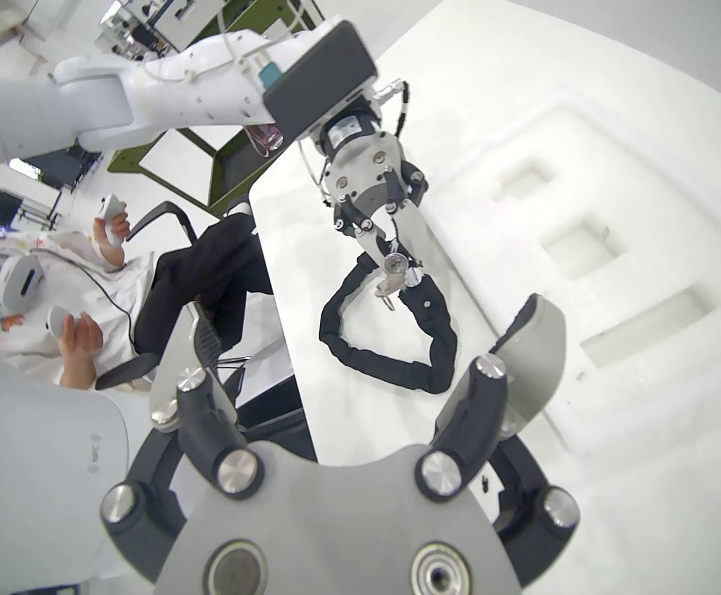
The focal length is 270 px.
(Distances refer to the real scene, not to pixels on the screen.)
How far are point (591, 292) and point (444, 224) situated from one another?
5.98 inches

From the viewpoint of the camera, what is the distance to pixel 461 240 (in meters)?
0.29

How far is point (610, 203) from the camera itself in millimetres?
226

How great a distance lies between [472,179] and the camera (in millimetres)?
304

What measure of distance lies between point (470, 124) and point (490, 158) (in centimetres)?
9.4

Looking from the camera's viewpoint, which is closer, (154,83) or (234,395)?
(154,83)

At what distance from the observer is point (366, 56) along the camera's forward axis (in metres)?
0.14

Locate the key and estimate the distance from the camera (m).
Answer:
(388, 287), 0.207 m

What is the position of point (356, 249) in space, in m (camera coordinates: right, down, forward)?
(0.005, -0.060, 0.411)

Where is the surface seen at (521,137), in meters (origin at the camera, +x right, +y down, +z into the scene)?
(0.189, -0.171, 0.288)

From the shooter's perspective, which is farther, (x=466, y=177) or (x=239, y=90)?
(x=466, y=177)

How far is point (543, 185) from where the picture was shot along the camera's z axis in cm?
26.5

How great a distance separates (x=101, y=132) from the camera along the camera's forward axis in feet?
0.97

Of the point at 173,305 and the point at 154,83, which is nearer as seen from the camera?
the point at 154,83

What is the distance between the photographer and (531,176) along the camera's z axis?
0.28 meters

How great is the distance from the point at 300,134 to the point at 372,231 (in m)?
0.10

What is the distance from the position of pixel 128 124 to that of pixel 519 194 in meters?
0.46

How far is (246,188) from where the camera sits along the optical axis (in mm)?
916
